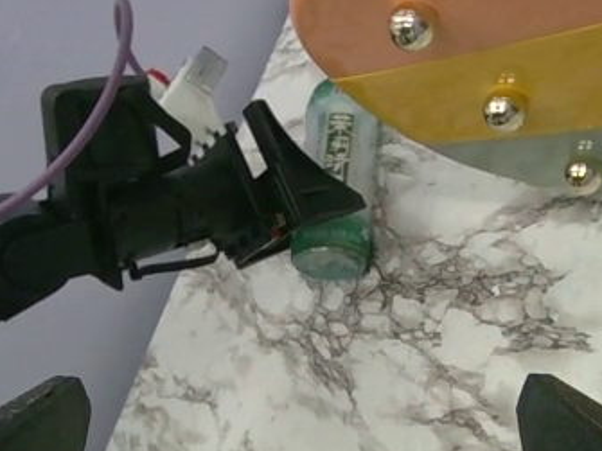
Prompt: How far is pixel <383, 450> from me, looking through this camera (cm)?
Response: It's roughly 55.8 centimeters from the lens.

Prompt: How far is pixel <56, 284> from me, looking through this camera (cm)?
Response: It's roughly 51.4 centimeters from the lens.

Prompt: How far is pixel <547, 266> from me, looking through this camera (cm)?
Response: It's roughly 51.2 centimeters from the lens.

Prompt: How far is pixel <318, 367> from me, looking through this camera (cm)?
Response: It's roughly 65.0 centimeters from the lens.

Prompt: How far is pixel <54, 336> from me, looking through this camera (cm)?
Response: It's roughly 87.6 centimeters from the lens.

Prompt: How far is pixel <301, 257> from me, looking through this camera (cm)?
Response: It's roughly 63.4 centimeters from the lens.

